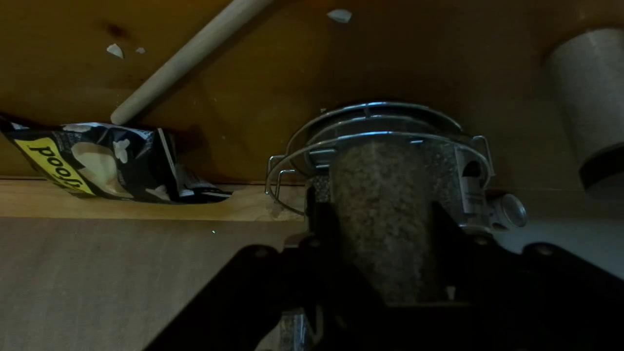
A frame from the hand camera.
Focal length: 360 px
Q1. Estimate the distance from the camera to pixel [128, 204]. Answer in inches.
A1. 14.9 inches

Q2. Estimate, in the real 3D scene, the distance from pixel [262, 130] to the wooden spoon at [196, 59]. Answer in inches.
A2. 3.8 inches

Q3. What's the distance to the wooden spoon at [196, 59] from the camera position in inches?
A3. 8.5 inches

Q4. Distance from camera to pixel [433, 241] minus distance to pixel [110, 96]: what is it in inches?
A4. -4.6 inches

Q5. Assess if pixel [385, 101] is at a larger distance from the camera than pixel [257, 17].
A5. Yep

